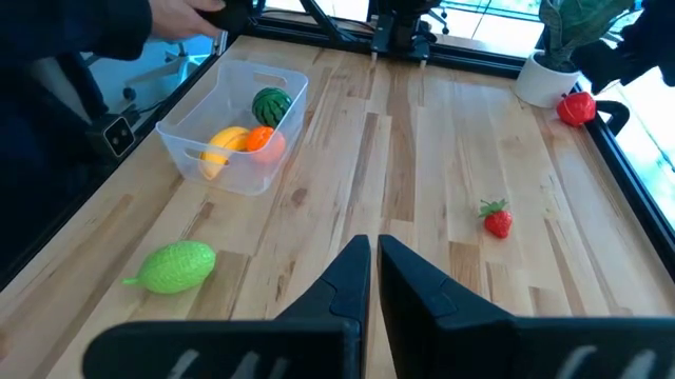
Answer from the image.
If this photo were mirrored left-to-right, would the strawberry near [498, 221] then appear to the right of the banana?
no
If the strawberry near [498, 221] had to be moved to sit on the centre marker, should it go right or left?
left
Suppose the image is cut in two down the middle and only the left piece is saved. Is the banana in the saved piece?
yes
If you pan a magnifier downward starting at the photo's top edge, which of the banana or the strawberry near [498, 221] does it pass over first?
the banana
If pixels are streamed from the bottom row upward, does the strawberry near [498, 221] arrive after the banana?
no
